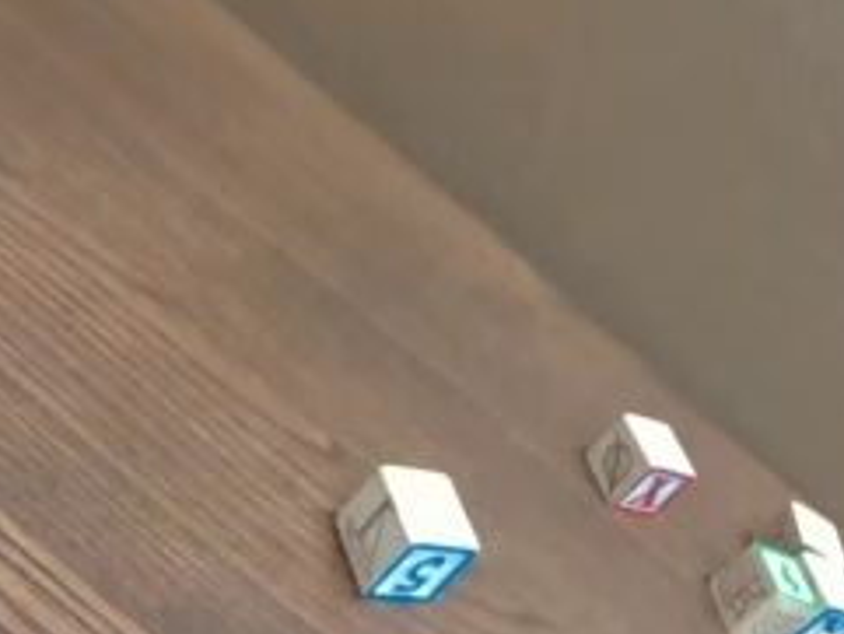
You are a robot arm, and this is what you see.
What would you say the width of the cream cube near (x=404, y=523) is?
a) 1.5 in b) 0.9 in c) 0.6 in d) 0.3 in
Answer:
a
